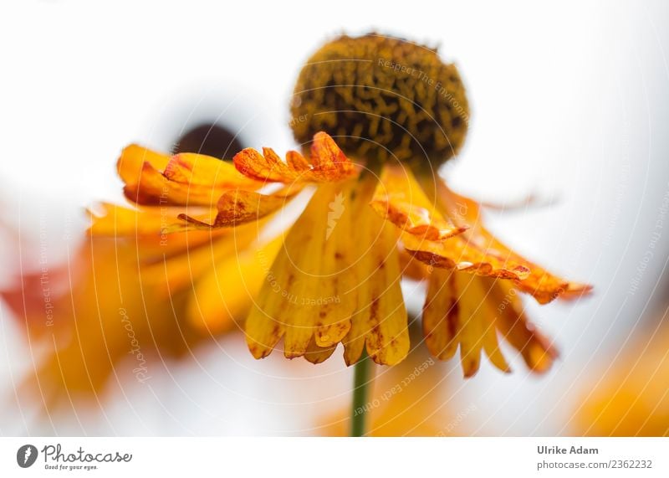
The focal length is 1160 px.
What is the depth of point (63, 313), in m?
0.130
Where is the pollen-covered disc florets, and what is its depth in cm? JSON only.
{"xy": [382, 100], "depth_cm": 12.2}
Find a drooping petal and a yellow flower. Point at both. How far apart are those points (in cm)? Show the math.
Drooping petal: at (375, 288), depth: about 11.7 cm
Yellow flower: at (367, 219), depth: about 12.1 cm
Offset across the image: about 0.7 cm
Depth offset = 12.1 - 11.7 = 0.4 cm
Distance = sqrt(offset across the image^2 + depth offset^2) = sqrt(0.7^2 + 0.4^2) = 0.8 cm
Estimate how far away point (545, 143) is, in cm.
13.3
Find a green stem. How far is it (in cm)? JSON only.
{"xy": [360, 395], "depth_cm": 12.6}
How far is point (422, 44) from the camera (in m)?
0.127
